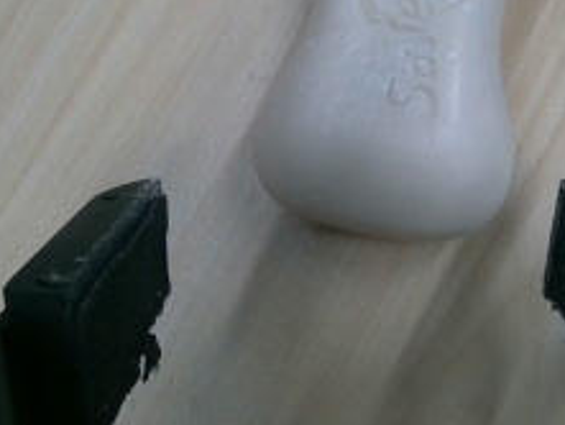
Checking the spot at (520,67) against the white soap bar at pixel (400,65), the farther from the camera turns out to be the spot at (520,67).
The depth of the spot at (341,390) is 4.8 inches.
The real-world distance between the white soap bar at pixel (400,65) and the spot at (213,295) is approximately 2.6 inches.
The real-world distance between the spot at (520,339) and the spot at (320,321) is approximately 1.7 inches.
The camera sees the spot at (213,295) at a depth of 5.2 inches.
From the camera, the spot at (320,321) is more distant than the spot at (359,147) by 1.0 inches.
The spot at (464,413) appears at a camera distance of 4.6 inches.
